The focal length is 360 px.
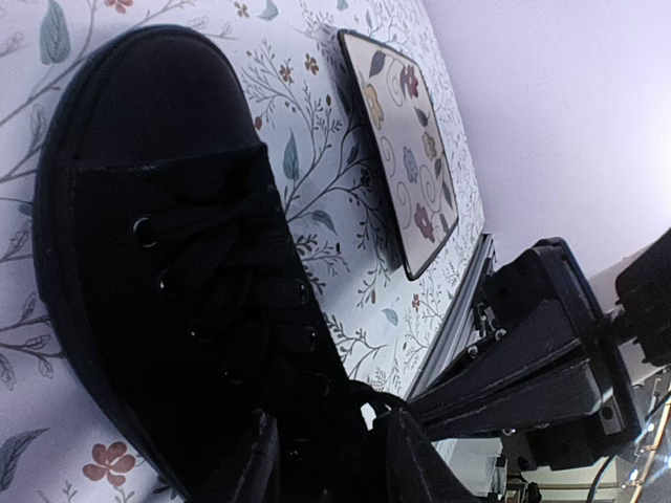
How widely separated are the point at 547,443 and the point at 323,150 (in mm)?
212

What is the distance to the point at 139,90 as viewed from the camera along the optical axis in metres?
0.084

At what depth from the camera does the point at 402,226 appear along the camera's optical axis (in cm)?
28.7

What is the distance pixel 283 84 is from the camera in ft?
0.661

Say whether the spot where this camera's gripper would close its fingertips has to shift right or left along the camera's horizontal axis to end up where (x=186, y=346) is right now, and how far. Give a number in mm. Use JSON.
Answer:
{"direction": "left", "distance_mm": 42}

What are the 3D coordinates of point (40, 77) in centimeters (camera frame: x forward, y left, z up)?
(8.6, 10.2, 5.9)

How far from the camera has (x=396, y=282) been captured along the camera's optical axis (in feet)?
0.973

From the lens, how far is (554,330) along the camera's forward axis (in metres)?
0.111

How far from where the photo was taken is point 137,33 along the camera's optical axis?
8.4 centimetres

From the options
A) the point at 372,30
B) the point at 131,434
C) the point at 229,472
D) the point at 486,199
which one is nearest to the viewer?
the point at 229,472

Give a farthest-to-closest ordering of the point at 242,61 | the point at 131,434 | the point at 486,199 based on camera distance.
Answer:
the point at 486,199, the point at 242,61, the point at 131,434

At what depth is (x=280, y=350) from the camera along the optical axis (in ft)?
0.339

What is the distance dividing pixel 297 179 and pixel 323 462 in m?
0.149

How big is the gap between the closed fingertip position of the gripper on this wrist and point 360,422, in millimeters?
21

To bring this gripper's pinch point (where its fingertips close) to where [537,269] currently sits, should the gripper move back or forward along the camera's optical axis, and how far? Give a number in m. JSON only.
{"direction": "forward", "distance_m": 0.034}

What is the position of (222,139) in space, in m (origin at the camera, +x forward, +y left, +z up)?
(0.104, 0.034, 0.033)

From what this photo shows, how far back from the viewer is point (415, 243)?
305 millimetres

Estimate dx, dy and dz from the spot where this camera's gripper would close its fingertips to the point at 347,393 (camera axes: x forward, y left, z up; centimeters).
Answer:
(2.4, -0.5, 0.0)

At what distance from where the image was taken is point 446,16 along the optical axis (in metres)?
0.640

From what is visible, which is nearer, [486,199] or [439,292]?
[439,292]

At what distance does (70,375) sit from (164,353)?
4.0 cm

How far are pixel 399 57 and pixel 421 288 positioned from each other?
245 millimetres

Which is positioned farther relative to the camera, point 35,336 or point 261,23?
point 261,23

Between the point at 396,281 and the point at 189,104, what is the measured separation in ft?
0.770

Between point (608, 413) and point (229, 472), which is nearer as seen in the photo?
point (229, 472)

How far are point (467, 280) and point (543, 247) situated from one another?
1.314ft

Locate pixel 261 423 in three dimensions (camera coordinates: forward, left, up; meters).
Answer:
(0.083, 0.018, -0.046)
